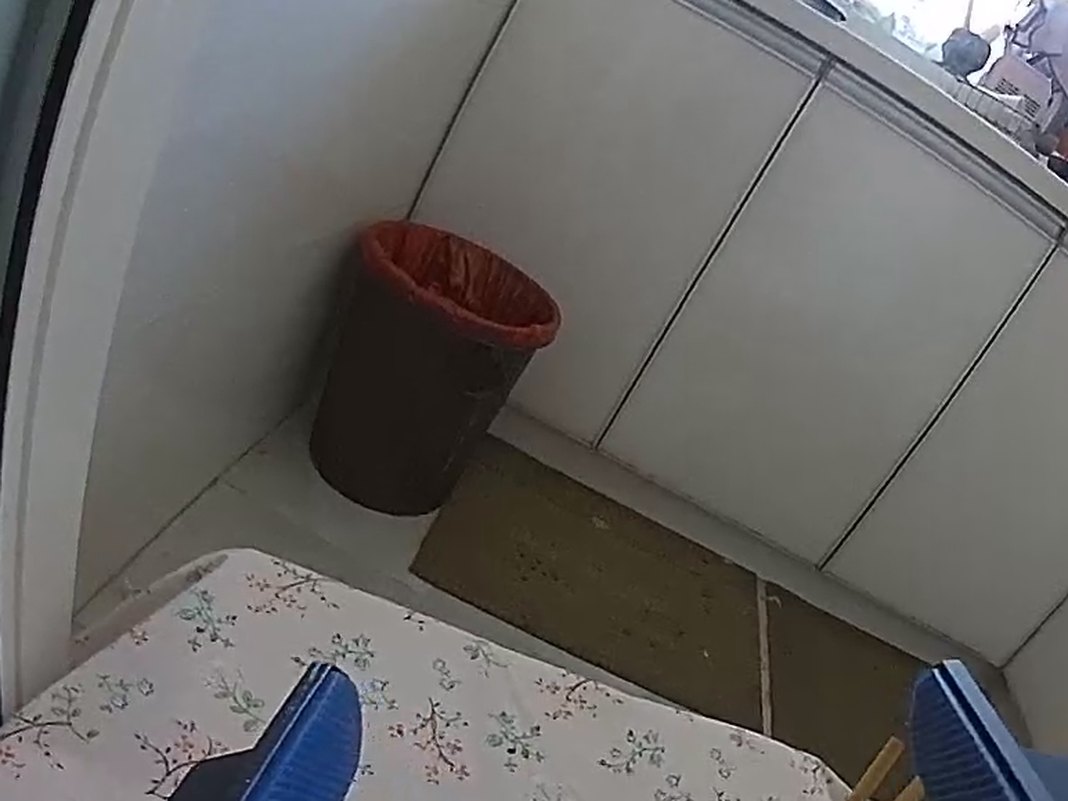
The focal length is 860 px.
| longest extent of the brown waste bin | 37 cm. |
